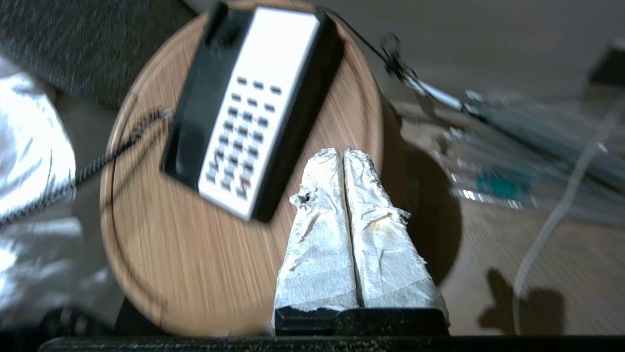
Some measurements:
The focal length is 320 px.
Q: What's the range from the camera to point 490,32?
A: Estimated at 43.7 cm.
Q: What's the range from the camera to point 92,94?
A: Estimated at 55.4 cm.
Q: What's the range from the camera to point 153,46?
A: Estimated at 61.7 cm.
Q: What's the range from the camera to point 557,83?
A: Estimated at 49.6 cm.
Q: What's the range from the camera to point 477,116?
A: Estimated at 64.9 cm.
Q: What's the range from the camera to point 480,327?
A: Estimated at 72.5 cm.
